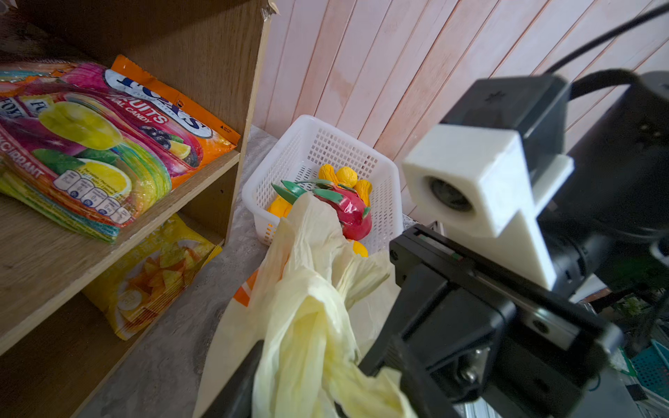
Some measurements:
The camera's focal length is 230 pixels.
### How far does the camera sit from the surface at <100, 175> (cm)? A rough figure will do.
Looks like 15 centimeters.

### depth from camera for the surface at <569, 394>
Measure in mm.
The depth is 97 millimeters.

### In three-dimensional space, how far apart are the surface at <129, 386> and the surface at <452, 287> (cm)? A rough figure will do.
About 32 centimeters, straight-line.

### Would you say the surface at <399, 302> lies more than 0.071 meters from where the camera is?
yep

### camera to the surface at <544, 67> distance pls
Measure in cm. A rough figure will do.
48 centimeters from the camera.

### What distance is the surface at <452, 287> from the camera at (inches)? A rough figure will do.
I'd estimate 5 inches.

